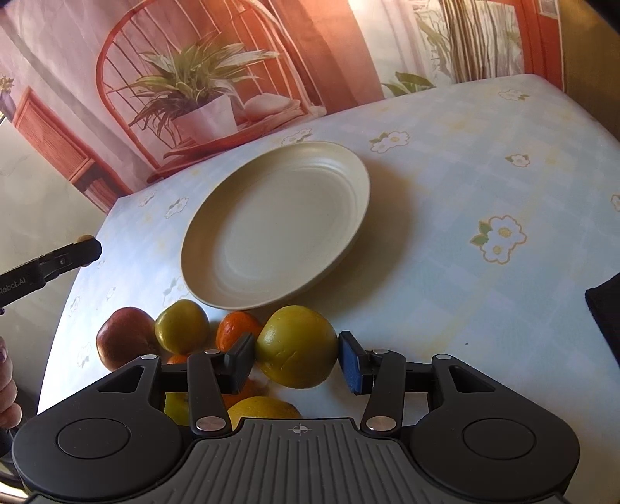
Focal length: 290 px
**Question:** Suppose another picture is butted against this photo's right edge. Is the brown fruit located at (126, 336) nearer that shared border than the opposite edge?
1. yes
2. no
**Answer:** 2

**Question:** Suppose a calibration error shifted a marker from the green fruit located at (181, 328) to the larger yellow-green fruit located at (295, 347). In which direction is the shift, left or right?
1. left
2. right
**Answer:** 2

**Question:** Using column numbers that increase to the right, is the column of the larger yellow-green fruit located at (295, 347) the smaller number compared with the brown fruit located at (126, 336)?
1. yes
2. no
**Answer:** 2

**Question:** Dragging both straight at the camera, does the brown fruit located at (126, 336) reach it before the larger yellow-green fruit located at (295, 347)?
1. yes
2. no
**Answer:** 2

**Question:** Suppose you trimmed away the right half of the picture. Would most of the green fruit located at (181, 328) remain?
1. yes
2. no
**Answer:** 1

